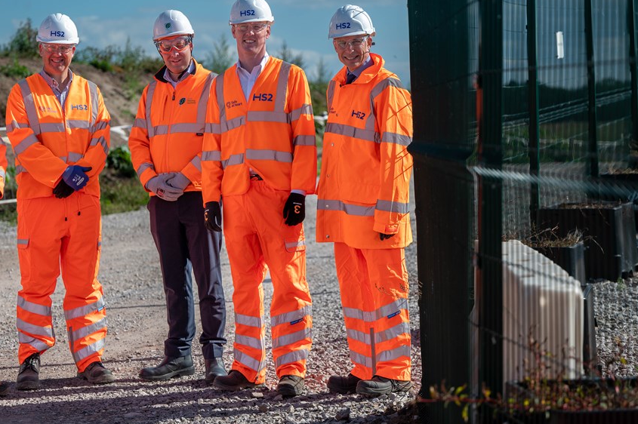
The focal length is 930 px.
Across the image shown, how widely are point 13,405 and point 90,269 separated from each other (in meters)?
1.13

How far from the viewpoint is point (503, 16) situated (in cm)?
355

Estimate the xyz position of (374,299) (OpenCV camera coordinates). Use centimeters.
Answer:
(36, 57, 607)

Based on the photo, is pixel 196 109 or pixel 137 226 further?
pixel 137 226

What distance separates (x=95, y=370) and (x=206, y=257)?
116 centimetres

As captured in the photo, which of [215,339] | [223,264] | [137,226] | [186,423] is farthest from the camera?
[137,226]

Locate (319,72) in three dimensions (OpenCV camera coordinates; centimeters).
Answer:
(3, -506, 3365)

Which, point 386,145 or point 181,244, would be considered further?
point 181,244

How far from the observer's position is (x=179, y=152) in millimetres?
6976

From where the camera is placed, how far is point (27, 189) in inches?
269

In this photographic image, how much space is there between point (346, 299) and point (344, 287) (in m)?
0.08

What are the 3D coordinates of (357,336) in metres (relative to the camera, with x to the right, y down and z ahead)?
(0.25, 0.82, 6.21)

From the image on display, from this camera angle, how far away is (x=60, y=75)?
280 inches

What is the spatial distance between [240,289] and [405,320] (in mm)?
1218

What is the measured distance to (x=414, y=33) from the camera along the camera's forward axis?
17.5 feet

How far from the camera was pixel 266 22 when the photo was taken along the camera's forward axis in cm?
655

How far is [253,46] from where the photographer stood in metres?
6.54

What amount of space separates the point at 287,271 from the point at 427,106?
1939 millimetres

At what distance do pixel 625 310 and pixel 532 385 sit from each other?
16.4 ft

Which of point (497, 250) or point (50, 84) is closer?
point (497, 250)

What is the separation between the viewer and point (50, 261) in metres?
6.88

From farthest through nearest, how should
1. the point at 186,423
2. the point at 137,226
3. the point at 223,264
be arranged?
the point at 137,226
the point at 223,264
the point at 186,423

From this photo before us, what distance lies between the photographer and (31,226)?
682 cm
